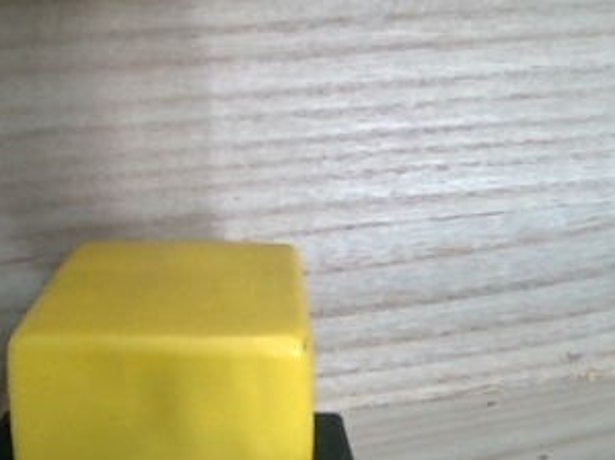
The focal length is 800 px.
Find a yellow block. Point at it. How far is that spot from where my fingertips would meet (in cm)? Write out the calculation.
Where the fingertips would meet: at (176, 456), depth ≈ 16.4 cm
Yellow block: at (163, 385), depth ≈ 12.7 cm
Ahead = object depth - fingertip depth = 12.7 - 16.4 = -3.7 cm
Right of the fingertips ≈ 0.0 cm
Down from the fingertips ≈ -2.5 cm
Straight-line distance = √(ahead² + right² + down²) = √((-3.7)² + 0.0² + (-2.5)²) = 4.5 cm
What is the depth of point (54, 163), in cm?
20.4
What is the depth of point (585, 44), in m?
0.212
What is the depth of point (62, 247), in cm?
20.9
